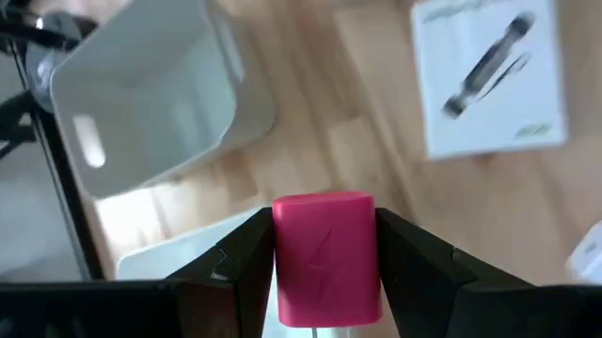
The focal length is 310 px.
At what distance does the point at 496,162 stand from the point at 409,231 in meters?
0.184

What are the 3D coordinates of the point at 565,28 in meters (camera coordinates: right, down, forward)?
(0.178, -0.097, 0.204)

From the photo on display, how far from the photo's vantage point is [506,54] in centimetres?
20.6

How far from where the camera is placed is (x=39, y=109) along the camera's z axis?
41.4 cm

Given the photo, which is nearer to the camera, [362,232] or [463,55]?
[362,232]

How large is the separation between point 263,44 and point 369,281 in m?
0.262

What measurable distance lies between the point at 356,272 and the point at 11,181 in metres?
0.601

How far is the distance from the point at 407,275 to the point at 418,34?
204mm

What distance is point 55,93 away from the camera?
29.4 centimetres

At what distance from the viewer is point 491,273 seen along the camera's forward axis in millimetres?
62

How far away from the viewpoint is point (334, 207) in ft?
0.302

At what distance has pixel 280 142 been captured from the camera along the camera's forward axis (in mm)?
295

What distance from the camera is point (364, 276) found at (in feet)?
0.300

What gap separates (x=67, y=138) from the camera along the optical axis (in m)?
0.298

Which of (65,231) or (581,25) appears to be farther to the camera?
(65,231)

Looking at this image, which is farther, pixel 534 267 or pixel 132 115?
pixel 132 115

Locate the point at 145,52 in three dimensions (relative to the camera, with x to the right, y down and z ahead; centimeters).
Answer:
(-15.8, -12.0, 30.2)

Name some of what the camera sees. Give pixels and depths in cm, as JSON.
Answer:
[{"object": "pink charger block", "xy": [324, 255], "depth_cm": 9.2}]
